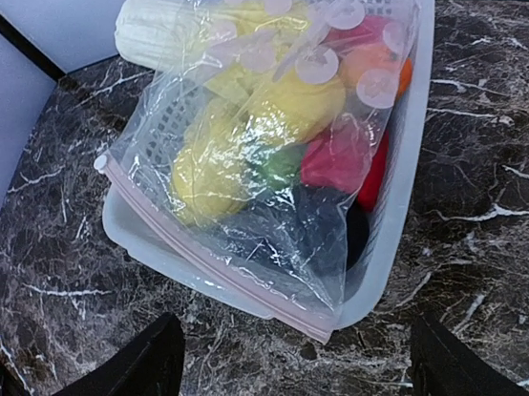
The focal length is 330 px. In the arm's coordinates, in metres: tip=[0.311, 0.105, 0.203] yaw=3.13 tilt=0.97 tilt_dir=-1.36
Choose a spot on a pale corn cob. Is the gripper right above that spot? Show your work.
Pale corn cob: at (152, 29)
Where the gripper would land: (347, 329)
Offset right in the picture ≈ -0.150 m
Offset up in the picture ≈ 0.242 m
Picture right, in the arm's axes = (cos(yaw), sin(yaw)) = (cos(3.13), sin(3.13)) = (-1.000, 0.012)
Picture up, in the arm's axes = (-sin(yaw), cos(yaw)) = (-0.012, -1.000)
Move = offset right × picture right + offset up × picture up = -0.150 × (-1.000, 0.012) + 0.242 × (-0.012, -1.000) = (0.147, -0.244) m
Target = tip + move = (0.311, 0.105) + (0.147, -0.244) = (0.458, -0.139) m
Distance to move = √(0.147² + (-0.244)²) = 0.285 m
Lined up (within 0.02 m)? 0.285 ≥ 0.02, so no
